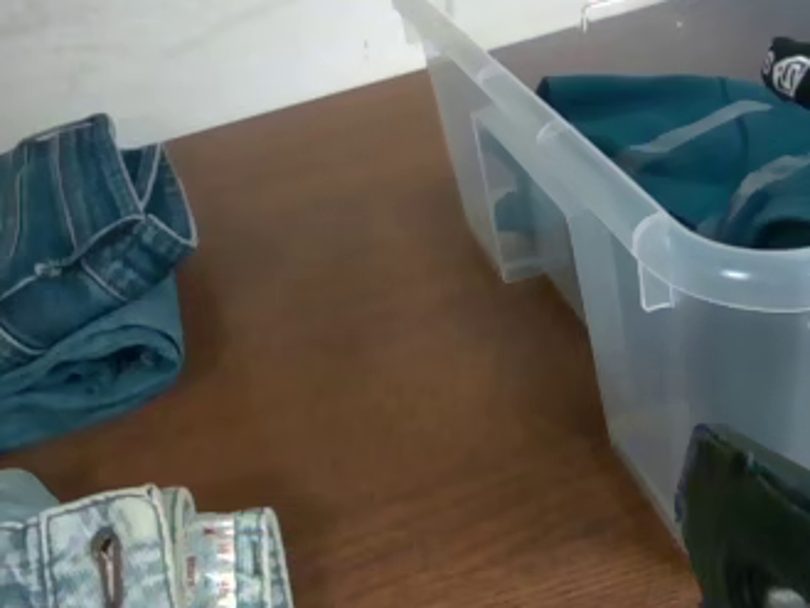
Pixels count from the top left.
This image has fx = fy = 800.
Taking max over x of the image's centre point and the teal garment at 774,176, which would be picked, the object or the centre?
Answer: The object.
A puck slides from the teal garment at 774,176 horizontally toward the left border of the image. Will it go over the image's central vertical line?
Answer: Yes.
